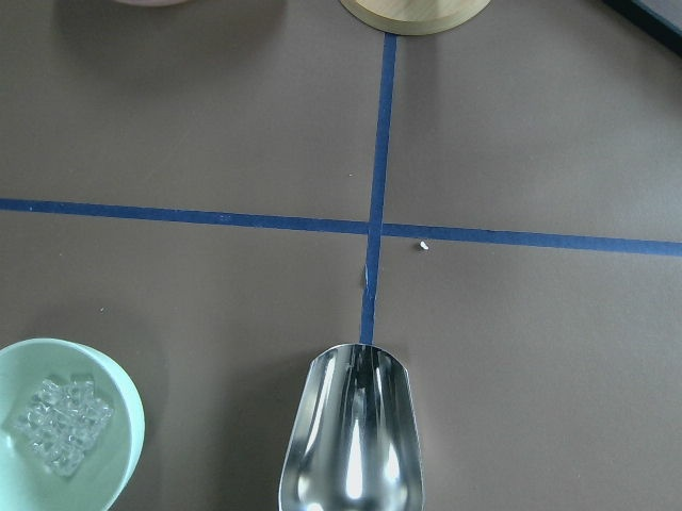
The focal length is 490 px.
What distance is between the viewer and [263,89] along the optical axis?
403mm

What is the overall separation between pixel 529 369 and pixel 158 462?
0.294 m

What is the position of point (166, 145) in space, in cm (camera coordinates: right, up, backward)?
(-14.5, 9.0, -40.6)

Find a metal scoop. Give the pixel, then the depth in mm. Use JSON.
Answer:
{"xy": [352, 437], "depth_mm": 349}

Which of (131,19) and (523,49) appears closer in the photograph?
(523,49)

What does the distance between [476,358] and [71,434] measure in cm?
31.8

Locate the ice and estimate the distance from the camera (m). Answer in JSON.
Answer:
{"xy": [58, 421], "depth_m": 0.383}

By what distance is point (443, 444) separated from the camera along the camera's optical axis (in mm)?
368

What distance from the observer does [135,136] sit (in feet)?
1.342

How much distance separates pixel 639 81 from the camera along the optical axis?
37.7 cm

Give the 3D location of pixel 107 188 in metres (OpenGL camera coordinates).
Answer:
(-0.195, 0.054, -0.408)

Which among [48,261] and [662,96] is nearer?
[662,96]

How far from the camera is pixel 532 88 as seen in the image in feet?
1.258

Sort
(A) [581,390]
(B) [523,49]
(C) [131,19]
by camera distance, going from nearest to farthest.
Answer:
(A) [581,390] → (B) [523,49] → (C) [131,19]

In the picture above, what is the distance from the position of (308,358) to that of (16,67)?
355 mm

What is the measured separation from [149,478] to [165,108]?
29.8cm

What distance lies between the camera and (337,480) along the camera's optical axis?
343 mm

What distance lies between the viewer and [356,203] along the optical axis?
1.273 feet

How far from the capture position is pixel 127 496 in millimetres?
385
